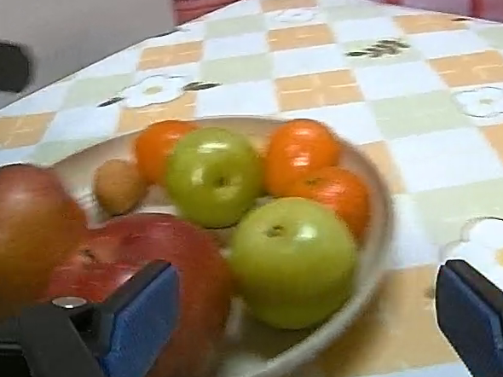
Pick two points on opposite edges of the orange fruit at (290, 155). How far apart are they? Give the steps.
Physical span ≈ 3.6 cm
Endpoints: (265, 175), (329, 128)
Apparent span = √((329 − 265)² + (175 − 128)²) = 79 px
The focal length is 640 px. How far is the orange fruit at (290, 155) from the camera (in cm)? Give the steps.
Distance = focal length × physical span ÷ apparent span = 640 × 3.6 ÷ 79 = 29.2 cm
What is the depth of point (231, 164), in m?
0.272
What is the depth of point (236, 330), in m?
0.230
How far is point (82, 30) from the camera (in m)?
1.201
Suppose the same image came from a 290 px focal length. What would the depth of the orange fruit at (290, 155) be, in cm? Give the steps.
Distance = focal length × physical span ÷ apparent span = 290 × 3.6 ÷ 79 = 13.2 cm
